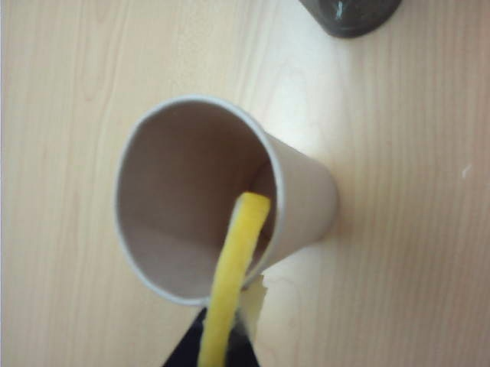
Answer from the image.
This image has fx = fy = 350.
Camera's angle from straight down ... 31°
